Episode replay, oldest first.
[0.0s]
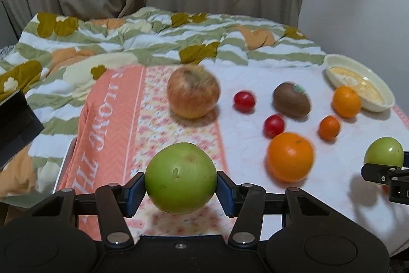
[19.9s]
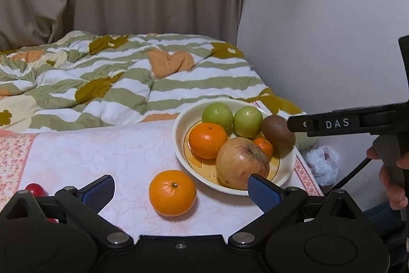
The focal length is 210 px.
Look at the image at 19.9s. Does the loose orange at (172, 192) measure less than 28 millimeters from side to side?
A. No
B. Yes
A.
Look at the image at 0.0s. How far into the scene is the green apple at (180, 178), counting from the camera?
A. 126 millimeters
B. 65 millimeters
A.
